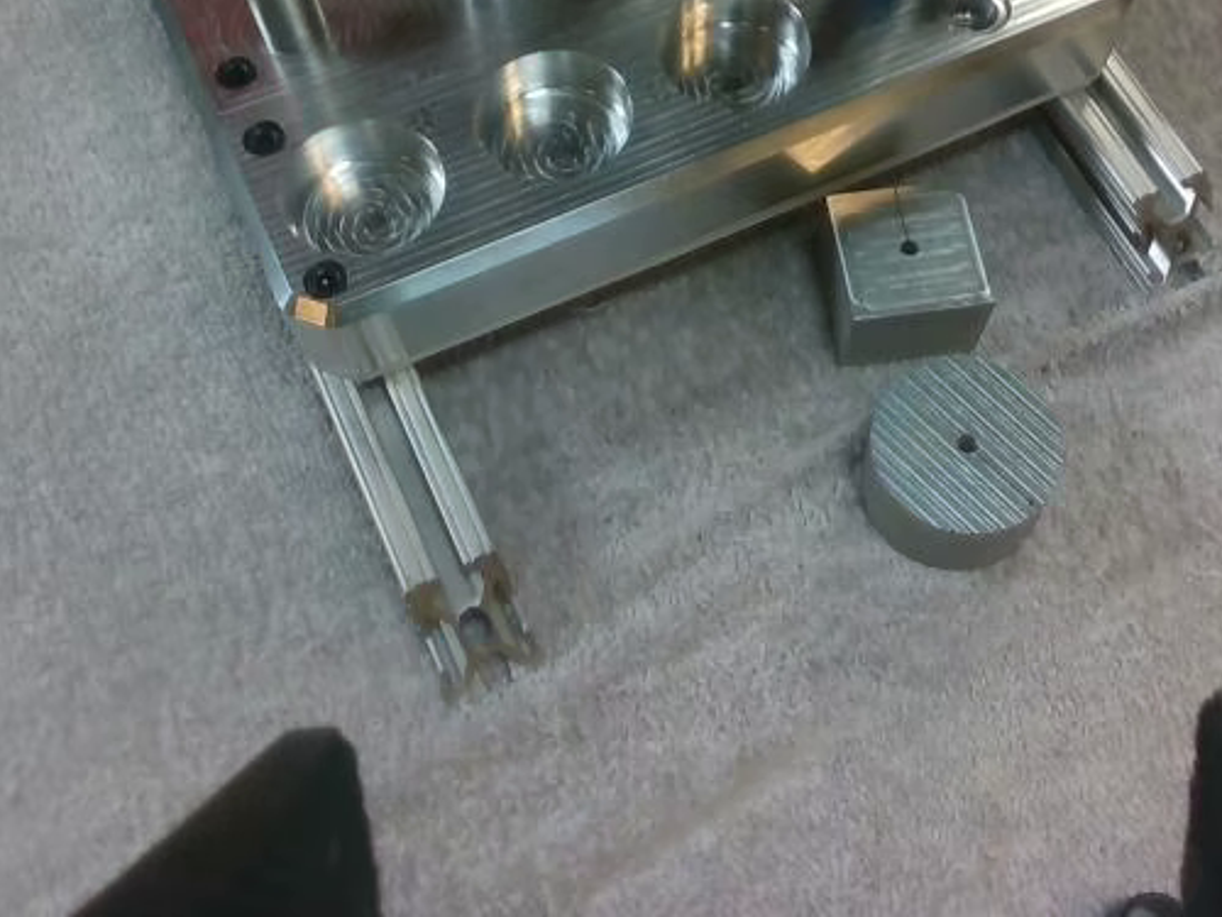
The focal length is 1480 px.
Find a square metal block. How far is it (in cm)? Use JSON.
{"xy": [907, 279], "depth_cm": 39.8}
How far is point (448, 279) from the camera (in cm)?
37.0
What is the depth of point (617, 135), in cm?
38.6
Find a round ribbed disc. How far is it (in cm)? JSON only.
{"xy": [964, 470], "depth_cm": 37.5}
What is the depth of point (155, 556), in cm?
39.0
